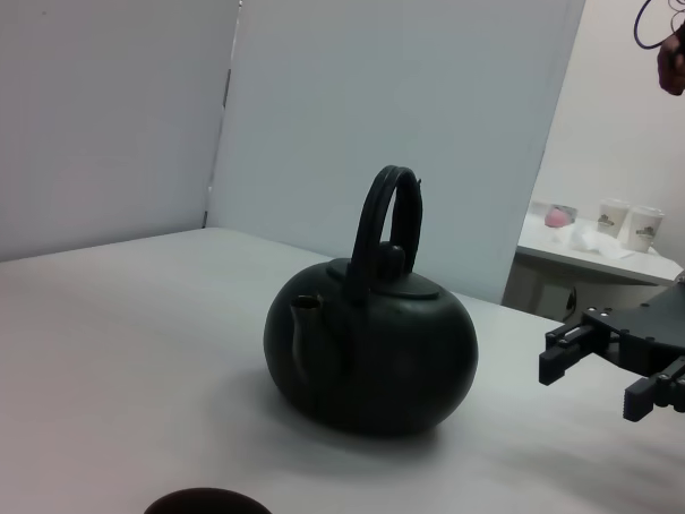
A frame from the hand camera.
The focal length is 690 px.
Pick the farther one: point (191,114) or point (233,393). Point (191,114)
How far does the camera sit from the teapot at (370,344)? 376 mm
